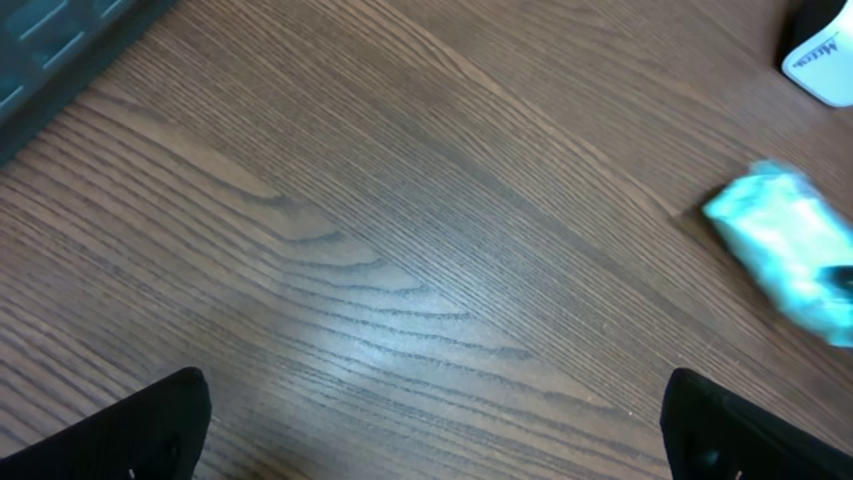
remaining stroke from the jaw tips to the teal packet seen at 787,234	22 centimetres
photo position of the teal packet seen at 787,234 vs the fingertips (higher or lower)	higher
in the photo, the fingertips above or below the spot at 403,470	above
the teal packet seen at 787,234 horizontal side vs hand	right
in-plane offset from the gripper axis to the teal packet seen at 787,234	right: 26 centimetres; down: 6 centimetres
